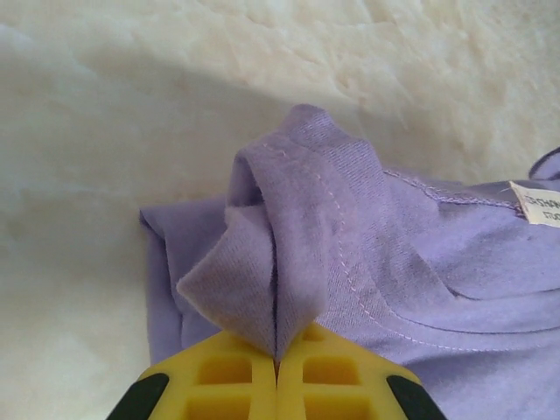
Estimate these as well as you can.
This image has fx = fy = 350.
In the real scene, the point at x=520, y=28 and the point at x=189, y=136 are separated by 0.504 m, point to point.
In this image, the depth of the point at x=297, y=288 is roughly 0.076 m.
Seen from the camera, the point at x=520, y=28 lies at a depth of 0.452 m.
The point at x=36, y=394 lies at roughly 0.130 m from the camera.
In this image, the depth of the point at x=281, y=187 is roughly 0.088 m.
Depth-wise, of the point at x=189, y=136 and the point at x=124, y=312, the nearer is the point at x=124, y=312.
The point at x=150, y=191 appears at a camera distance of 0.163 m.
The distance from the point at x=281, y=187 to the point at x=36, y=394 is 0.126 m.
